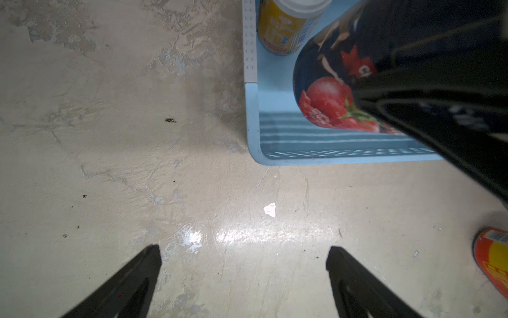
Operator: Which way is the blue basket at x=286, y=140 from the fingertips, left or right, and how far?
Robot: Something like 5.1 cm to the right.
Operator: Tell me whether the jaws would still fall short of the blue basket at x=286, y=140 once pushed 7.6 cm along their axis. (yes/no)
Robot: Yes
